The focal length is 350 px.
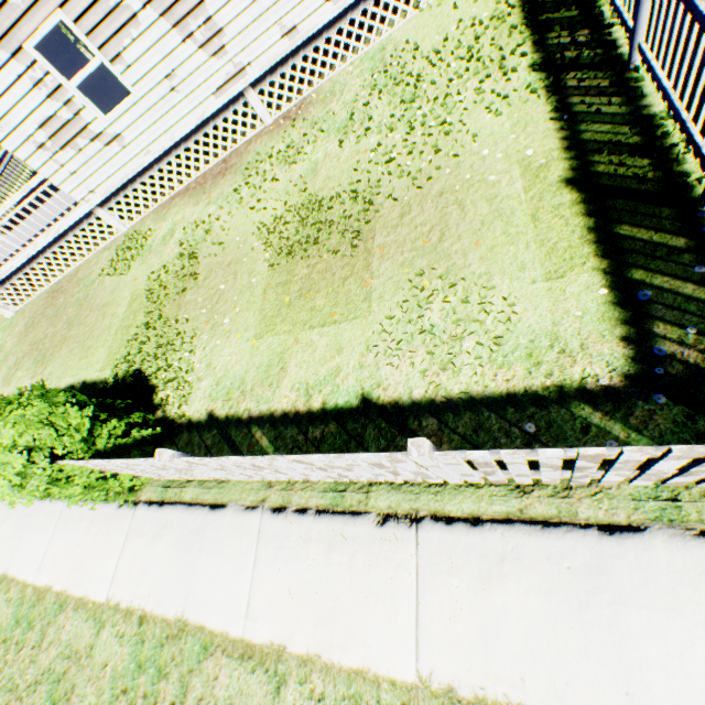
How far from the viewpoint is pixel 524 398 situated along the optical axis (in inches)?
131

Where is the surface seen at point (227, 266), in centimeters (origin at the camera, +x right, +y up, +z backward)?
(-238, 164, -670)

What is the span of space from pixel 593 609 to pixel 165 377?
243 inches

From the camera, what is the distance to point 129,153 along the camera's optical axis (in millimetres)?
8391

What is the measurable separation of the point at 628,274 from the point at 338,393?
10.6 feet

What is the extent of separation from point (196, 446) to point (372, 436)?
8.92ft

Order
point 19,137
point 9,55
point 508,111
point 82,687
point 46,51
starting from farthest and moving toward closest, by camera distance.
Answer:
point 46,51, point 19,137, point 9,55, point 508,111, point 82,687

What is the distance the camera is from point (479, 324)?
387 centimetres

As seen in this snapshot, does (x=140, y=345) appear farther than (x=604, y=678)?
Yes

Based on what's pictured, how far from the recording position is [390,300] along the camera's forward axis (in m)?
4.58

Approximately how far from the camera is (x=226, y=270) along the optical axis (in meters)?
6.65

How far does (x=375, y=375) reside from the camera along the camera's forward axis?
13.8ft

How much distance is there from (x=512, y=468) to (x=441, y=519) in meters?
1.04

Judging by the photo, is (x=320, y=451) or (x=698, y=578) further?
(x=320, y=451)

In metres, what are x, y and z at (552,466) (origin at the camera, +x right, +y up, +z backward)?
(1.27, -0.72, -2.24)

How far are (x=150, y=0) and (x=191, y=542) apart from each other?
9.29m

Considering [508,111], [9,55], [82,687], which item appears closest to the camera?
[82,687]

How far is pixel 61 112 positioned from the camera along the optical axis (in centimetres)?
750

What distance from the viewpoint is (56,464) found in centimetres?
390

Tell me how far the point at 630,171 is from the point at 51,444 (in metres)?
6.94

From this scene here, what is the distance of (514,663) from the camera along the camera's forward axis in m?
2.52

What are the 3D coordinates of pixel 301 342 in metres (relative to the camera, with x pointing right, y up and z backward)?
(-0.72, 0.15, -4.97)

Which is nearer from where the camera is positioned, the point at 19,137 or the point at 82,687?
the point at 82,687
